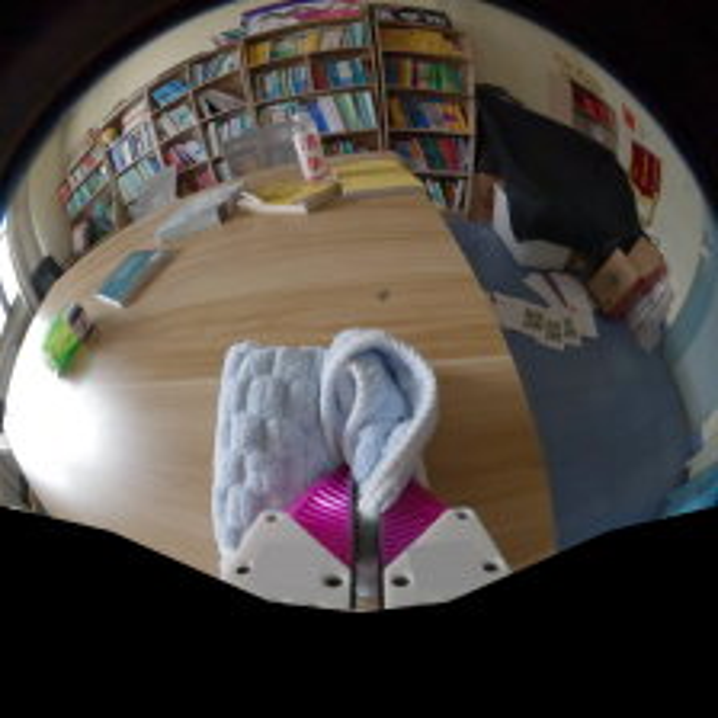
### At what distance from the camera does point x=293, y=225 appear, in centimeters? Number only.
48.4

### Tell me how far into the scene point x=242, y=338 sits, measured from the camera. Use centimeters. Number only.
32.0

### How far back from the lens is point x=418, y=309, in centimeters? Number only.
32.0

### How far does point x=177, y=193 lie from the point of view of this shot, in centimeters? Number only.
155.9

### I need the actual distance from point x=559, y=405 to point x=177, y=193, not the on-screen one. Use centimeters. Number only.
280.4

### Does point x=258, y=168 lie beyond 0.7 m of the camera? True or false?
true

